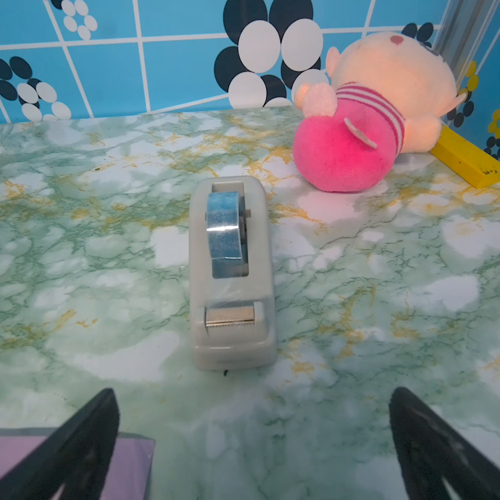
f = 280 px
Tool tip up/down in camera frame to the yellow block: up
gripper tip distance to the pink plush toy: 19.7 centimeters
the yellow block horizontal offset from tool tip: right: 20.2 centimeters
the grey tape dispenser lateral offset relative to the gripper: left: 1.2 centimeters
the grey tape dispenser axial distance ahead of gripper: 8.0 centimeters
